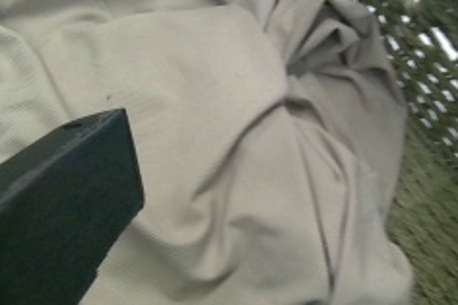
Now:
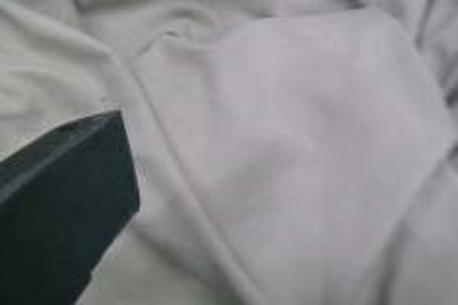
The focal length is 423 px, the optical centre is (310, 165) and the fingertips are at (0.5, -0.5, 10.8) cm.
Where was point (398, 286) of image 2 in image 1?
[235, 187]
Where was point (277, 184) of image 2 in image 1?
[145, 122]
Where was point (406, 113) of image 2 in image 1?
[247, 71]
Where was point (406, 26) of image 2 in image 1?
[256, 16]
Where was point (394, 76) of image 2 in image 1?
[241, 47]
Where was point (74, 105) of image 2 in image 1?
out of view
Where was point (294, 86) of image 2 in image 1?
[163, 56]
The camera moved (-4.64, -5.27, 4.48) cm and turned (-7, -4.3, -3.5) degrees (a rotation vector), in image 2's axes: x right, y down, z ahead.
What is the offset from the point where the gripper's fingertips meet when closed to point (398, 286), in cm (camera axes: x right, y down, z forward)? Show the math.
Same point in image 1: (235, 187)
Lens distortion: small
Corrected for the turn = (235, 187) rotated by (7, 4.3, 3.5) degrees = (268, 132)
Disparity in y = 132 - 286 = -154 px
Pixels from centre = 132 - 165 = -33 px
Depth = (focal length × move down - pixels from centre × move ahead) / disparity = (423 × (-5.27) - (-33) × 4.48) / (-154) = (-2229.21 - (-147.84)) / (-154) = -2081.37 / (-154) = 13.5 cm
Right of the camera = (x - centre x) × depth / focal length = (398 - 310) × 13.5 / 423 = 2.8 cm
Down from the camera = (y - centre y) × depth / focal length = (286 - 165) × 13.5 / 423 = 3.9 cm
From the fingertips = (right, down, depth) - fingertips = (2.8, 3.9, 13.5) - (0.5, -0.5, 10.8) = (2.3, 4.4, 2.7) cm
Between the fingers? no
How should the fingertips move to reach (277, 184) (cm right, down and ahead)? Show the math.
Same point in image 1: (145, 122)
Lens distortion: small
Corrected for the turn = (145, 122) rotated by (7, 4.3, 3.5) degrees = (182, 62)
Disparity in y = 62 - 184 = -122 px
Pixels from centre = 62 - 165 = -103 px
Depth = (focal length × move down - pixels from centre × move ahead) / disparity = (423 × (-5.27) - (-103) × 4.48) / (-122) = (-2229.21 - (-461.44)) / (-122) = -1767.77 / (-122) = 14.5 cm
Right of the camera = (x - centre x) × depth / focal length = (277 - 310) × 14.5 / 423 = -1.1 cm
Down from the camera = (y - centre y) × depth / focal length = (184 - 165) × 14.5 / 423 = 0.7 cm
From the fingertips = (right, down, depth) - fingertips = (-1.1, 0.7, 14.5) - (0.5, -0.5, 10.8) = (-1.6, 1.2, 3.7) cm
Between the fingers? no
